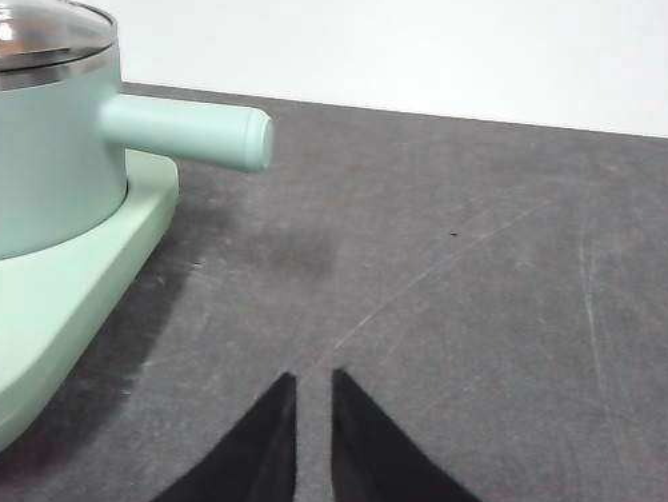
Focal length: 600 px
quick q: the spot at column 34, row 483 under 7.3 in from the cam?
No.
If I'm looking through this camera, how far away is the spot at column 283, row 467?
3.9 in.
How far off is the spot at column 295, row 118 from the spot at column 350, row 244?
10.7 in.
The spot at column 295, row 118 is how far from the camera?
25.8 in.
Do you think the spot at column 350, row 244 or the spot at column 170, row 391 is closer to the camera?
The spot at column 170, row 391.
Which one is deeper in the image, the spot at column 227, row 329 or the spot at column 35, row 303?
The spot at column 227, row 329.
